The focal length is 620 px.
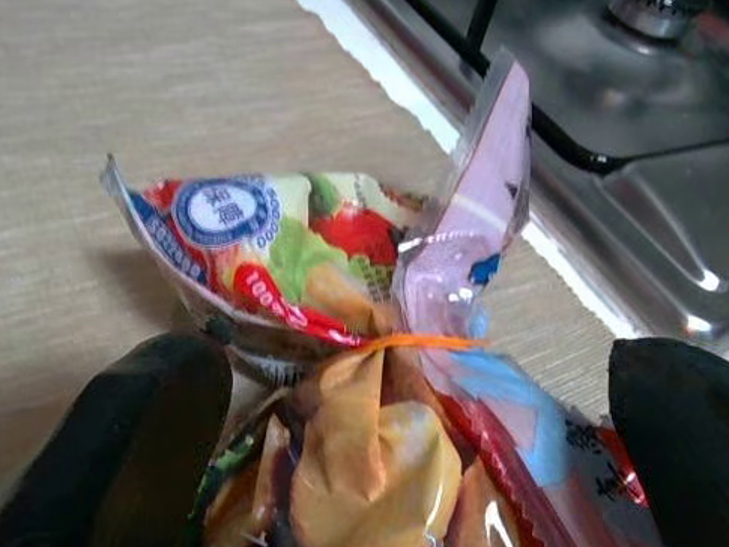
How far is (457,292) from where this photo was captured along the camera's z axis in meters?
0.126

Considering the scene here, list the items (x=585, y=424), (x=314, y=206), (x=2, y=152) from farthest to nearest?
(x=2, y=152), (x=314, y=206), (x=585, y=424)

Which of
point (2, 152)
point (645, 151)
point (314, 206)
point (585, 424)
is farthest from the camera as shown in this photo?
point (645, 151)

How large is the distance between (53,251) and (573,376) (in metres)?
0.149

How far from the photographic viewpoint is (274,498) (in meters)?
0.093

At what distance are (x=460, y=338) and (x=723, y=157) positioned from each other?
0.630 ft

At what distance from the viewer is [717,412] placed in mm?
72

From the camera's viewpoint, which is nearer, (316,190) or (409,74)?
(316,190)

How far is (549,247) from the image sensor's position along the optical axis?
0.696ft

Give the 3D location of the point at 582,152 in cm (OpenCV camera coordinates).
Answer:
(8.0, -4.4, 22.7)

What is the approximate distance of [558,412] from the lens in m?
0.102

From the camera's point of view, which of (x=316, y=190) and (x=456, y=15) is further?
(x=456, y=15)

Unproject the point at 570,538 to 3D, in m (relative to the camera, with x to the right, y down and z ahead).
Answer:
(0.030, 0.039, 0.088)

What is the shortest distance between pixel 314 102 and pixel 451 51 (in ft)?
0.224

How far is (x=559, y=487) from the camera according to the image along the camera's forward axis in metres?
0.092

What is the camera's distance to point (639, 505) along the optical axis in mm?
90

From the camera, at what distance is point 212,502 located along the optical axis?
0.099 m

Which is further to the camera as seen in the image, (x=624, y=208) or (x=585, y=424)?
(x=624, y=208)

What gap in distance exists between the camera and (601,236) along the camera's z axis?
0.204 meters

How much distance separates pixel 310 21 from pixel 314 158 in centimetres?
10.3

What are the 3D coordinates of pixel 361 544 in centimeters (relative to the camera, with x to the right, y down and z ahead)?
(0.0, 3.9, 8.6)

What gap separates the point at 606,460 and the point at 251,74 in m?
0.203

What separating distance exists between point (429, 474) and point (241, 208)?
7.4 cm
